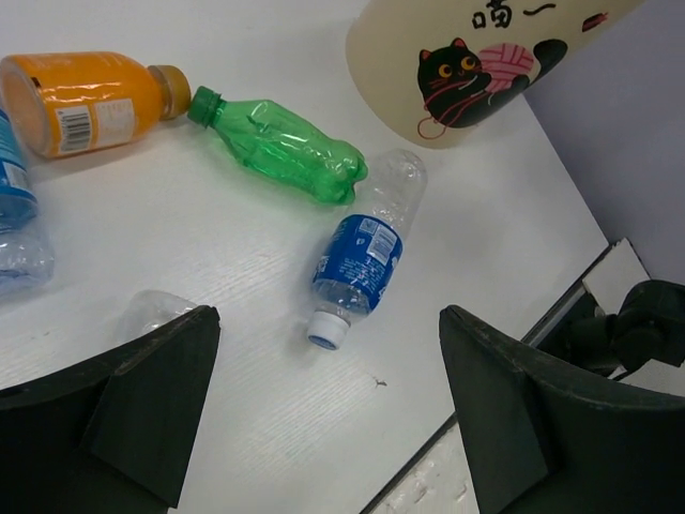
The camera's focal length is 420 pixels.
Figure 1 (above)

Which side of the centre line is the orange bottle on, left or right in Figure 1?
left

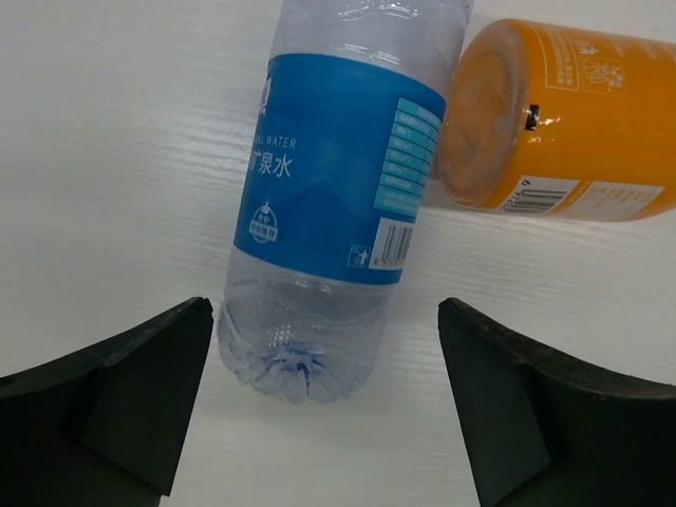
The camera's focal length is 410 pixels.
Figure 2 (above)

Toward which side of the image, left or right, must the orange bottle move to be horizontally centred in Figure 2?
left

